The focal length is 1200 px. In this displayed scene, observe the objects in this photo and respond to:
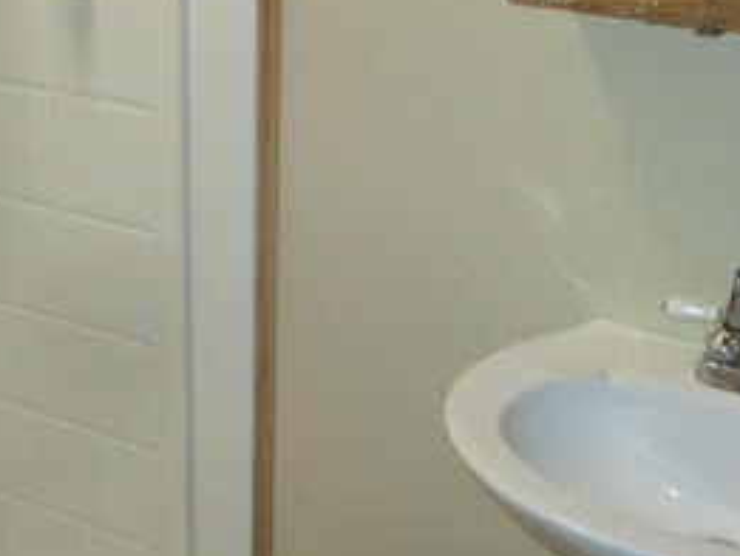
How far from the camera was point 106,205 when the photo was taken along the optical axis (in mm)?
1575

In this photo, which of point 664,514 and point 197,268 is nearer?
point 664,514

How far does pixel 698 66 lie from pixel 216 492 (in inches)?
33.7

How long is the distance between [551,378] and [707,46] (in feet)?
1.19

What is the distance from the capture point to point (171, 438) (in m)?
1.63

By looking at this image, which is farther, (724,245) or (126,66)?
(126,66)

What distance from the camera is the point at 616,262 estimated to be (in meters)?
1.30

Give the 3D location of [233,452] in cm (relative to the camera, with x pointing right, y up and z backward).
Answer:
(-18, -24, -160)

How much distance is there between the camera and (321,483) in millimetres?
1566

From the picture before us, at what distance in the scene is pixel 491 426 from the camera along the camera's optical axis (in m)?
1.08

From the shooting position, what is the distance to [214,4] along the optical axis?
1.42 m

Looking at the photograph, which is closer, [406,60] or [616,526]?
[616,526]

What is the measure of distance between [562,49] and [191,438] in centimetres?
74

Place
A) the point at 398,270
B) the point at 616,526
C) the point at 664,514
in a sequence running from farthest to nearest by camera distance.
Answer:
the point at 398,270 → the point at 664,514 → the point at 616,526

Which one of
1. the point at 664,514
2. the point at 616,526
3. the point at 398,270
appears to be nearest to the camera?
the point at 616,526

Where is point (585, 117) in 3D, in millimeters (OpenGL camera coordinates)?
(226, 167, -1268)

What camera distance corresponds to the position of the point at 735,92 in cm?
119

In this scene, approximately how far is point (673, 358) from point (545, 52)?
1.14ft

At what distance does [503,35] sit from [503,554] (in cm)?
62

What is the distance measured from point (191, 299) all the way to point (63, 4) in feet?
1.31

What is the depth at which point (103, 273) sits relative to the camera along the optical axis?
1.61 metres

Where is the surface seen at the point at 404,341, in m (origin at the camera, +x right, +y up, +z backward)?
(0.04, -0.08, -1.45)

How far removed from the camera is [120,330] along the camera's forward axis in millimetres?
1623
